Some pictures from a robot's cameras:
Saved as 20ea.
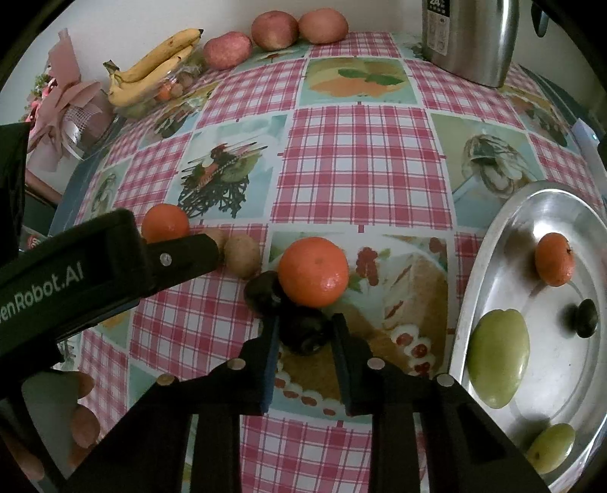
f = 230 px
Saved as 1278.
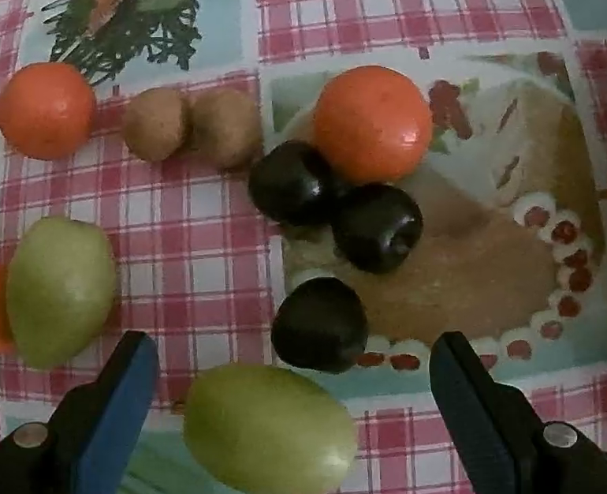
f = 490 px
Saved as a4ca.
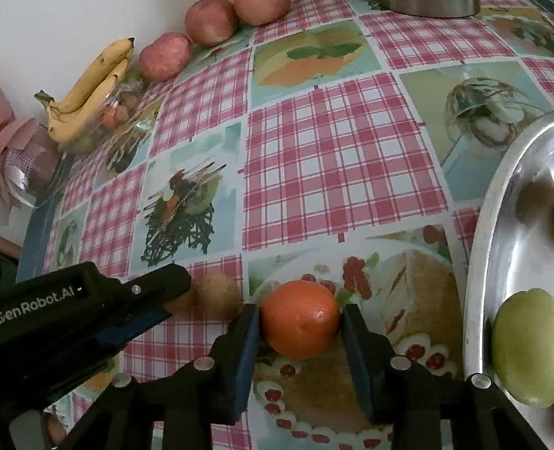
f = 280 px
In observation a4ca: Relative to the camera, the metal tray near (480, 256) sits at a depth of 0.083m.
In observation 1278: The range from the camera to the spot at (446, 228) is 0.153m.
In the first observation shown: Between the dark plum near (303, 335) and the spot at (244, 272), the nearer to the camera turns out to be the dark plum near (303, 335).
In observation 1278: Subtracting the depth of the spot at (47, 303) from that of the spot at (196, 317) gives 0.026m.
